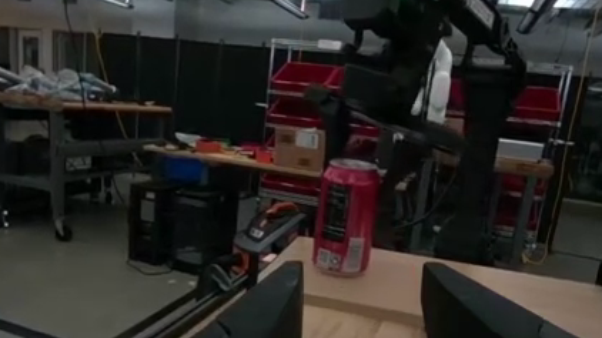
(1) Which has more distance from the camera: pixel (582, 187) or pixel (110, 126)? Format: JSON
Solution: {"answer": "pixel (582, 187)"}
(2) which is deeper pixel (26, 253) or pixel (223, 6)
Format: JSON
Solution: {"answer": "pixel (223, 6)"}
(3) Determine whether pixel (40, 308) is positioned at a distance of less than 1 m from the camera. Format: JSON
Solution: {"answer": false}
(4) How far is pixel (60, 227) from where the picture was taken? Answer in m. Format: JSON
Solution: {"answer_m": 3.43}
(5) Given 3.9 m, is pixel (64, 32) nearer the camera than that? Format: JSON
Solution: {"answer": false}
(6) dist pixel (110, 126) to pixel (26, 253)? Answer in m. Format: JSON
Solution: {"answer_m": 1.26}
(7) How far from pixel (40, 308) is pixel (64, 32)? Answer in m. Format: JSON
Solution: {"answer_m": 3.75}
